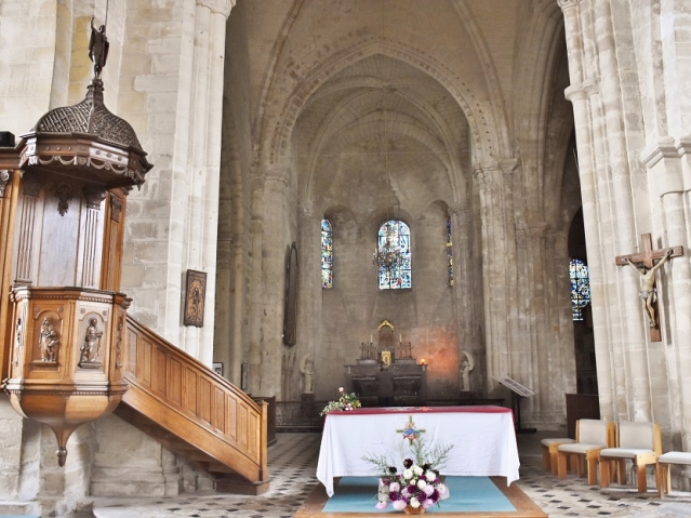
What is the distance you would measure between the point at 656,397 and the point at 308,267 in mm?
16657

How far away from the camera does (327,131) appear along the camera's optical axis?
76.9 feet

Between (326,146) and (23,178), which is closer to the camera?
(23,178)

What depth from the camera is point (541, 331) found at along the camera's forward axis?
54.9ft

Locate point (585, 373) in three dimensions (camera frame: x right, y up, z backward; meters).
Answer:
(8.65, -4.13, -23.15)

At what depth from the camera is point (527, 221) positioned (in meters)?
17.3

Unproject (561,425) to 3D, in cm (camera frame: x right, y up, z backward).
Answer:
(545, -419, -1620)

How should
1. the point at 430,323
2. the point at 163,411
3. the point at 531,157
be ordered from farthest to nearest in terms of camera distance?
the point at 430,323, the point at 531,157, the point at 163,411

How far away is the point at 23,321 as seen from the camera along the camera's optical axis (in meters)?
5.83

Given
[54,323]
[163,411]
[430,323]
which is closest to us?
[54,323]

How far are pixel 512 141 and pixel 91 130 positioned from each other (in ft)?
44.2

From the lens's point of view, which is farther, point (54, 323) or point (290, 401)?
point (290, 401)

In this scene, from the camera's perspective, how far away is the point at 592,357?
76.3 ft

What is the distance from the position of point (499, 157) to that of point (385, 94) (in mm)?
6590

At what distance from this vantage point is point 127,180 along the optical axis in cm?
696

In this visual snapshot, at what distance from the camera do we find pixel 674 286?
25.9ft

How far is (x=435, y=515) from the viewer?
5.85 metres

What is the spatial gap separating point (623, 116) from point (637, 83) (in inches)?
19.2

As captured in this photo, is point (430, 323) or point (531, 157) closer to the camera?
point (531, 157)

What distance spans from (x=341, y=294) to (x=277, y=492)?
1811 cm

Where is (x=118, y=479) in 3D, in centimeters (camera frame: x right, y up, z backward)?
(-264, -257, -758)

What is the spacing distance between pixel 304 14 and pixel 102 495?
1380 centimetres

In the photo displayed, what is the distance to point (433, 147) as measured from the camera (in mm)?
24621
